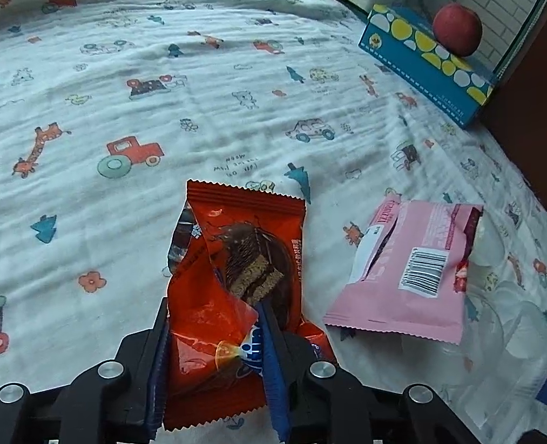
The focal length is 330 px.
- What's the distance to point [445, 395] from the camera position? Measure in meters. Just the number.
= 0.178
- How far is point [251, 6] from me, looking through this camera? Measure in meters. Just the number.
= 0.444
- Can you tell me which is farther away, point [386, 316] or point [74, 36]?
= point [74, 36]
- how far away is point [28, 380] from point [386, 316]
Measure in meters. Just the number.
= 0.175
